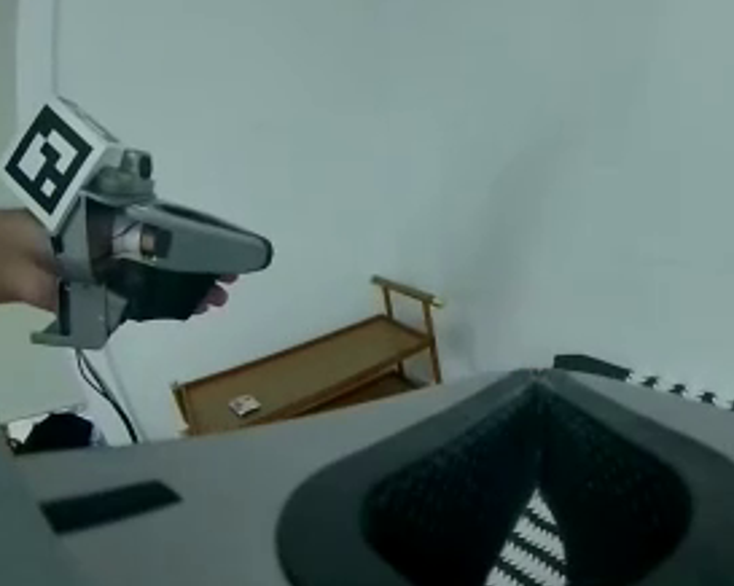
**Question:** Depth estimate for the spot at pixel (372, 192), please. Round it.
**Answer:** Maybe 145 centimetres.

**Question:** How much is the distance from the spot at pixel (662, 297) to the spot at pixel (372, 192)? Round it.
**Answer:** Best guess: 104 centimetres.

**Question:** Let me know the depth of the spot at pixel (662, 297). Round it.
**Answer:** The depth is 66 centimetres.

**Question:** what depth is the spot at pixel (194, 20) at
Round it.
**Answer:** 121 centimetres.

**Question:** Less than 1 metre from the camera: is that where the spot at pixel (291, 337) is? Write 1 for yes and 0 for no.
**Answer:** 0

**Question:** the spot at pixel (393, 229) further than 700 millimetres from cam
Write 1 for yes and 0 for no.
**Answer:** 1

